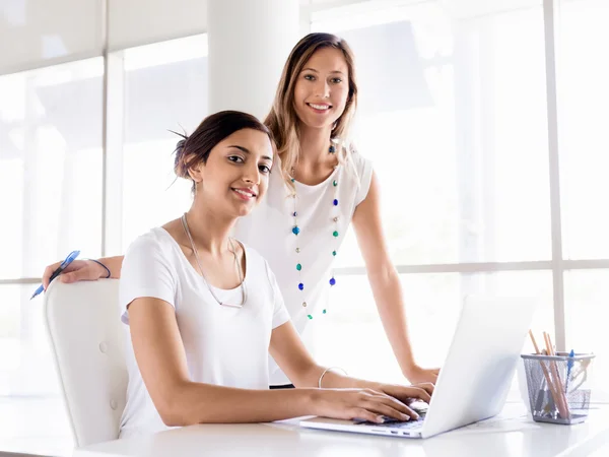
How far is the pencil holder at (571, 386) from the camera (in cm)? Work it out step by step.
Edge pixels: (521, 356), (594, 356)
True span ≈ 12.0 cm
Span in pixels = 594 - 521 = 73 px
Focal length ≈ 720 px
Depth = focal length × true span / span in pixels = 720 × 12.0 / 73 = 118.4 cm
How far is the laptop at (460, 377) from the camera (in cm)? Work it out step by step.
Edge pixels: (354, 433), (534, 299)
True span ≈ 33.2 cm
Span in pixels = √((534 - 354)² + (433 - 299)²) = 224 px
Depth = focal length × true span / span in pixels = 720 × 33.2 / 224 = 106.7 cm
